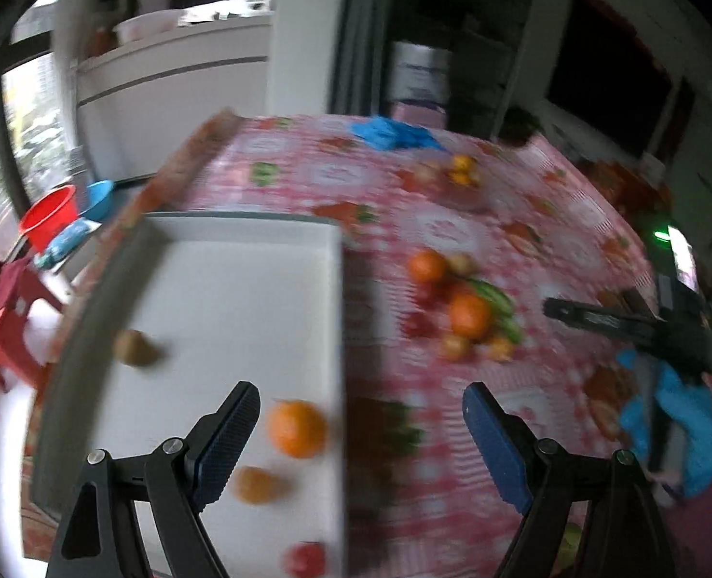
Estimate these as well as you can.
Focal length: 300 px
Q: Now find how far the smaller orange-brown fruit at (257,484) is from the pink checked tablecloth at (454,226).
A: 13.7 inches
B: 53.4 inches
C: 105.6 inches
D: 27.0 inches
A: A: 13.7 inches
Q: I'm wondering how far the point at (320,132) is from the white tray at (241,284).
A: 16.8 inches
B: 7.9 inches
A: A: 16.8 inches
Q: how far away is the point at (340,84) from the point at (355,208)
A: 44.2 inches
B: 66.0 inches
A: A: 44.2 inches
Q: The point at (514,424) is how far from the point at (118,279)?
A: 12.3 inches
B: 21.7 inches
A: A: 12.3 inches
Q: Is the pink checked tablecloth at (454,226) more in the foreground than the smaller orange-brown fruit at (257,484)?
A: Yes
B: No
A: B: No
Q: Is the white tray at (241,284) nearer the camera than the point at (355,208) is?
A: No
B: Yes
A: B: Yes
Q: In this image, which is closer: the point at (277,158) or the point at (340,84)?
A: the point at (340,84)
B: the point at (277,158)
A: B: the point at (277,158)
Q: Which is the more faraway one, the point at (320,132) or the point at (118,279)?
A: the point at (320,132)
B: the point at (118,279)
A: A: the point at (320,132)
